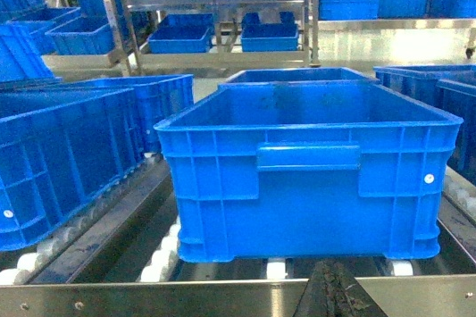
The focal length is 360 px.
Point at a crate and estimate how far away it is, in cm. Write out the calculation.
Location: (306, 169)
Opposite edges: (171, 173), (444, 167)
Span in the image = √((444 − 171)² + (173 − 167)²) = 273 px
Real span ≈ 29.1 cm
Distance = focal length × real span ÷ span in the image = 360 × 29.1 ÷ 273 = 38.4 cm
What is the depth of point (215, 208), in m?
0.397
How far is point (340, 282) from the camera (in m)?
0.088
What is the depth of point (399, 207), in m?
0.398
